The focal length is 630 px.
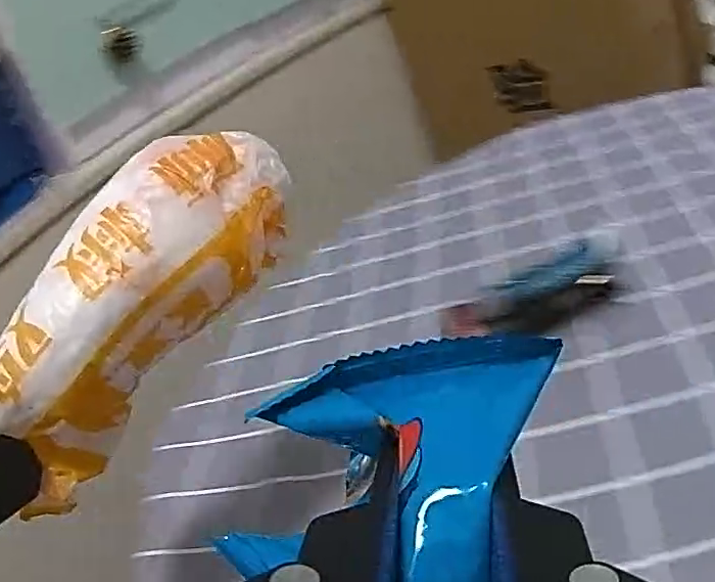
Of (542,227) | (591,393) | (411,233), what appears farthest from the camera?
(411,233)

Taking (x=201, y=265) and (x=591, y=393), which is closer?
(x=201, y=265)

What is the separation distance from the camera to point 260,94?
0.917m

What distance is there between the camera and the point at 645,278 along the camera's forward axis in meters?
0.280

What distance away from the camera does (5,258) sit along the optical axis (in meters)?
0.649

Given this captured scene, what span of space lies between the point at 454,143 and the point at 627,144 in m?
0.824

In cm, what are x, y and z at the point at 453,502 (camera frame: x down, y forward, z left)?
(3.5, 9.9, -1.5)

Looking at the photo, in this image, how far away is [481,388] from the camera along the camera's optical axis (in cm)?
11.5

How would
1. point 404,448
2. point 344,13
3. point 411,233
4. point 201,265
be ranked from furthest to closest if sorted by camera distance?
point 344,13, point 411,233, point 201,265, point 404,448

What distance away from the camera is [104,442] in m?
0.157

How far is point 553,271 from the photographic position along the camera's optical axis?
276mm

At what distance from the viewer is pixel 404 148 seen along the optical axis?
118.6 centimetres

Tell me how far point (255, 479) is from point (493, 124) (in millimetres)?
982

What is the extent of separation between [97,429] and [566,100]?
102.3 centimetres

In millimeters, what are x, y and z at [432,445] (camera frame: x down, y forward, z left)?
(27, 108, -13)

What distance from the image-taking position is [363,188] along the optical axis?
1.104m

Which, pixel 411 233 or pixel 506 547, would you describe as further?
pixel 411 233

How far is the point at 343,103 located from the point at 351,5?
0.215 m

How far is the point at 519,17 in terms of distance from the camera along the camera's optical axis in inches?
37.91

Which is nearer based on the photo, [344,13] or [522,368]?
[522,368]

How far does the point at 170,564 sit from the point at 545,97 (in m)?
0.990

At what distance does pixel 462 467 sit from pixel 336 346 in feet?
0.772

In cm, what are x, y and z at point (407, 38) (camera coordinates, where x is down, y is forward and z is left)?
(-46.9, 110.8, -8.3)
